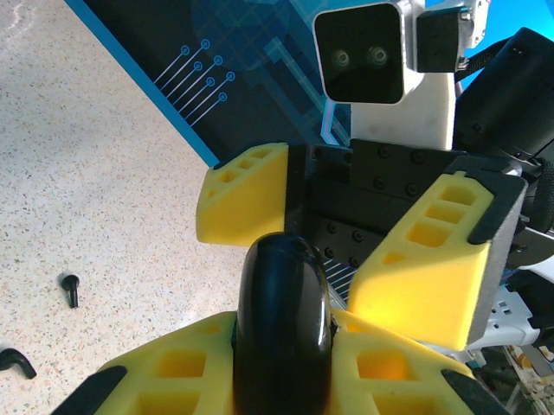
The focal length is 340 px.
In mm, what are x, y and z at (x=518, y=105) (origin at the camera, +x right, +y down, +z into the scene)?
(127, -53, 175)

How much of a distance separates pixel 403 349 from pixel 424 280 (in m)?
0.03

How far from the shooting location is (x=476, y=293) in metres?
0.09

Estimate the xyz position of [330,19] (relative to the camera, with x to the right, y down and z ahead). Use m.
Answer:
(0.022, -0.079, 0.141)

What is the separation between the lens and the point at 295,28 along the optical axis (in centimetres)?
59.4

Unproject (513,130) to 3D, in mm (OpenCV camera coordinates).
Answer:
(128, -42, 180)

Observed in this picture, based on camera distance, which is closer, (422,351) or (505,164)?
(422,351)

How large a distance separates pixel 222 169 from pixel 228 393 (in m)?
0.12

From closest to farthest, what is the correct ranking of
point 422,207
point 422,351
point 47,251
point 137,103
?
point 422,351 < point 422,207 < point 47,251 < point 137,103

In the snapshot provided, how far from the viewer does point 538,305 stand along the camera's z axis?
402mm

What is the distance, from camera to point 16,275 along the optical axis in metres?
0.30

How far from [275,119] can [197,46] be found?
0.20 meters

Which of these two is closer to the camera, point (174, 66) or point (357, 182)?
point (357, 182)

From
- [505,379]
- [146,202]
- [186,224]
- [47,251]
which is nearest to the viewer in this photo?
[47,251]

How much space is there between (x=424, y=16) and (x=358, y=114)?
5.1cm

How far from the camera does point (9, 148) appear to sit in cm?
35.9

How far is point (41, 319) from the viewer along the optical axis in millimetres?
299

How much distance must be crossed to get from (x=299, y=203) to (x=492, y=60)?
5.41 inches

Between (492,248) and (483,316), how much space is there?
0.093 feet

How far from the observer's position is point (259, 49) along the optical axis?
24.39 inches

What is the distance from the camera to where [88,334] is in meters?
0.32

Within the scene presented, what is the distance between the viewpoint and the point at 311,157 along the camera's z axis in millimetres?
194

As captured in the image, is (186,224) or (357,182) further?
(186,224)
